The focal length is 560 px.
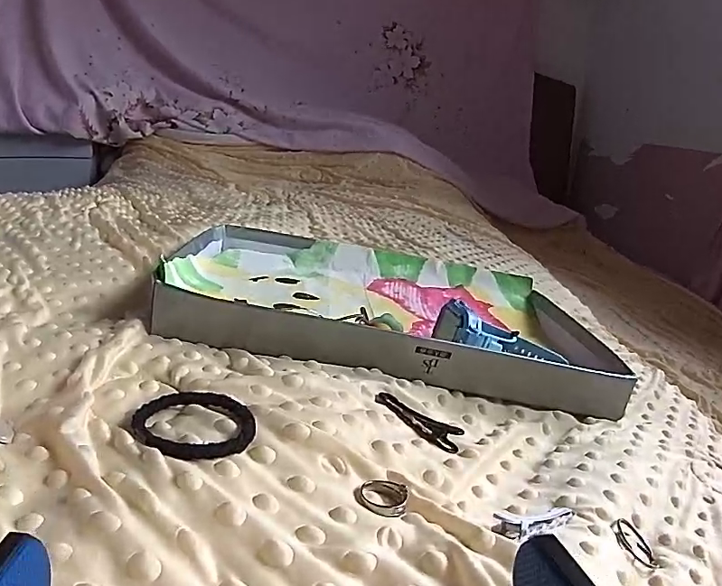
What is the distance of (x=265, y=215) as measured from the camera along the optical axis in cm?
76.7

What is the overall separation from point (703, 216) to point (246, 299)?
1.297 metres

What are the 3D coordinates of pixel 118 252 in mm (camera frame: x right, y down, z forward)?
(-217, -42, 474)

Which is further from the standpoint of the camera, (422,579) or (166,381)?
(166,381)

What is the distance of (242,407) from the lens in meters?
0.247

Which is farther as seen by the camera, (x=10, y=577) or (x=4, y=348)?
(x=4, y=348)

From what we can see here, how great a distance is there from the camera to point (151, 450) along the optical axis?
0.205m

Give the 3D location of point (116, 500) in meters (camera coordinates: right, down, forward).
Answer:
(-0.085, 0.072, 0.172)

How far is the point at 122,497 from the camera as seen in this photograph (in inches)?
6.89

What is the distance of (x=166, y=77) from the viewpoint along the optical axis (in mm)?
1384

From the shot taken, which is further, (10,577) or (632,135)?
(632,135)

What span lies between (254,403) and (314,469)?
5.3cm

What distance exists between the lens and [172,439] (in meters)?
0.220

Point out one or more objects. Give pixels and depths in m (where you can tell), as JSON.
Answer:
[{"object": "pink sheet", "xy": [254, 22], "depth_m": 1.562}, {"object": "white hair clip", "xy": [533, 520], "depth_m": 0.230}, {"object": "shallow grey tray", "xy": [381, 361], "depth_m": 0.352}, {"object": "black clip", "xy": [420, 423], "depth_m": 0.307}, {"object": "black hair tie", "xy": [192, 425]}, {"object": "metal ring", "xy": [381, 496]}]

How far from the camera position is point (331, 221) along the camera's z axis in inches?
33.31

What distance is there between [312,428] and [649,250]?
1520 millimetres

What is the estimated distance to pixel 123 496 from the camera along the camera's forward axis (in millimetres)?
176

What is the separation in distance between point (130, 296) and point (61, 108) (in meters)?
1.074
